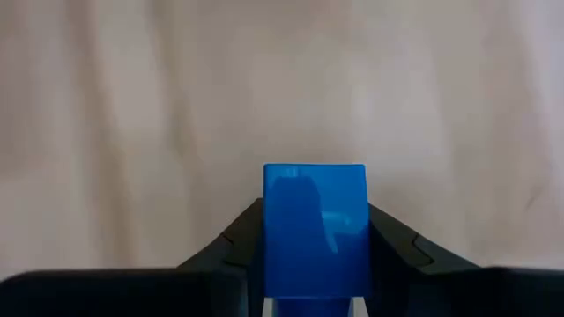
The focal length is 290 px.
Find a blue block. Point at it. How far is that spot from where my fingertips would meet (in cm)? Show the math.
Where the fingertips would meet: at (311, 209), depth ≈ 10.9 cm
Blue block: at (315, 198), depth ≈ 8.2 cm
Ahead = object depth - fingertip depth = 8.2 - 10.9 = -2.7 cm
Right of the fingertips ≈ -0.1 cm
Down from the fingertips ≈ -0.8 cm
Straight-line distance = sqrt(ahead^2 + right^2 + down^2) = sqrt((-2.7)^2 + (-0.1)^2 + (-0.8)^2) = 2.8 cm
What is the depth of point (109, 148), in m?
0.171
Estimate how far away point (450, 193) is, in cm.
14.8
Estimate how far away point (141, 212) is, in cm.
16.8
